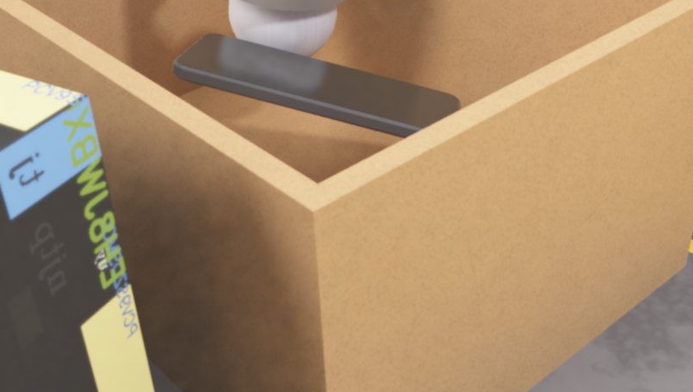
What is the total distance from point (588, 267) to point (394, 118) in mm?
127

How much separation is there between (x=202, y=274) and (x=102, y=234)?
90 millimetres

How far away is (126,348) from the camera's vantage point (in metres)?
0.327

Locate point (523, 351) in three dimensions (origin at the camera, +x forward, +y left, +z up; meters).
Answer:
(0.437, -0.082, -0.072)

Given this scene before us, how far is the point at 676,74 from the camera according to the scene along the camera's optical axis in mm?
424

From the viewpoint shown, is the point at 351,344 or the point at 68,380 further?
the point at 351,344

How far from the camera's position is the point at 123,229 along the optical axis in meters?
0.435

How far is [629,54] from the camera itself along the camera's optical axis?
38.8 cm

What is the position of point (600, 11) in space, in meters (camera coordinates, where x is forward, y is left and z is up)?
(0.490, -0.132, 0.096)

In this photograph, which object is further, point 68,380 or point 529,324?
point 529,324

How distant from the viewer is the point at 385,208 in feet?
1.050

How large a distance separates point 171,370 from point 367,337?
158 millimetres

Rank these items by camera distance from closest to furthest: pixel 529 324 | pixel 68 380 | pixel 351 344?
pixel 68 380, pixel 351 344, pixel 529 324

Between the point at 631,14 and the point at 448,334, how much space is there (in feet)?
0.664

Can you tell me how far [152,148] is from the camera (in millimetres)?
371

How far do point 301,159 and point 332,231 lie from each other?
1.076ft

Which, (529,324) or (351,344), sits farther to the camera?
(529,324)

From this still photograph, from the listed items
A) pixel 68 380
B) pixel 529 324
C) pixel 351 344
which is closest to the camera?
pixel 68 380

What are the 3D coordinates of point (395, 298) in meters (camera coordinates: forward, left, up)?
(0.347, -0.018, -0.038)

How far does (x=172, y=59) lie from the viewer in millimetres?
692

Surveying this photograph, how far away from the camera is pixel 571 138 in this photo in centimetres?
38.5

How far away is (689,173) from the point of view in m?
0.480

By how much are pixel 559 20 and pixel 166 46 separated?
0.982ft
